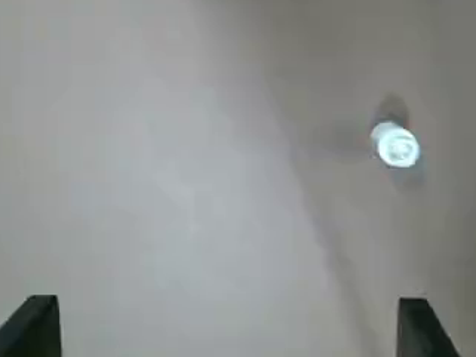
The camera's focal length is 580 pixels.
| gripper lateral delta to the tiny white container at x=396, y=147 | 11.6cm right |
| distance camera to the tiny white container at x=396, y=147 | 49.2cm |
